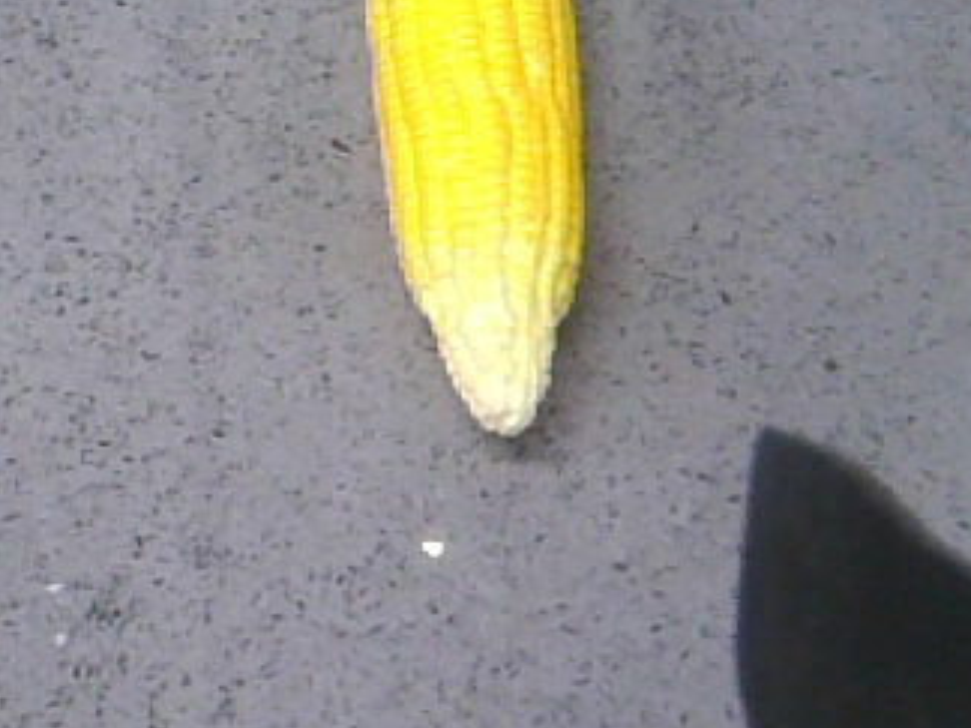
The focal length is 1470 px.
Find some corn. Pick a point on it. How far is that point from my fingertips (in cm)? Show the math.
Where the fingertips would meet: at (313, 600), depth ≈ 11.7 cm
Corn: at (469, 7), depth ≈ 34.0 cm
Forward = object depth − fingertip depth = 34.0 − 11.7 = 22.3 cm
Right of the fingertips ≈ 4.2 cm
Down from the fingertips ≈ -7.5 cm
Total distance = √(forward² + right² + down²) = √(22.3² + 4.2² + (-7.5)²) = 23.9 cm
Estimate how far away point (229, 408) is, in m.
0.323
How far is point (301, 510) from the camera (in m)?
0.307
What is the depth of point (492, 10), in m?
0.339
